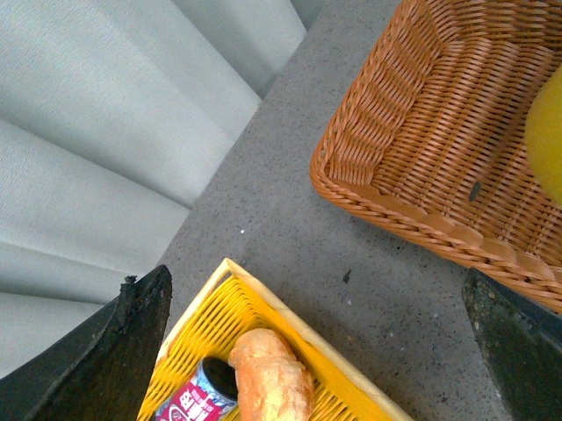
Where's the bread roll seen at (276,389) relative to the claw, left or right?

left

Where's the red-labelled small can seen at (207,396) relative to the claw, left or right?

left

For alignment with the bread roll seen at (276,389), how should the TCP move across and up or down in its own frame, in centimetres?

left by 1 centimetre, then down by 16 centimetres

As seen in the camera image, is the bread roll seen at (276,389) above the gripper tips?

no

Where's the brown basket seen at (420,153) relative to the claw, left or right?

right

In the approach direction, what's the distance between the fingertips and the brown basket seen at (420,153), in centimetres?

about 22 centimetres

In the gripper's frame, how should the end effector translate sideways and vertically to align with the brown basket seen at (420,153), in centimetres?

right by 11 centimetres, then down by 4 centimetres

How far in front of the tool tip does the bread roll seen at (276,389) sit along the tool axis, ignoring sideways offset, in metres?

about 0.07 metres

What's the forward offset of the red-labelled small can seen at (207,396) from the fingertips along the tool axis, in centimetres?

about 9 centimetres

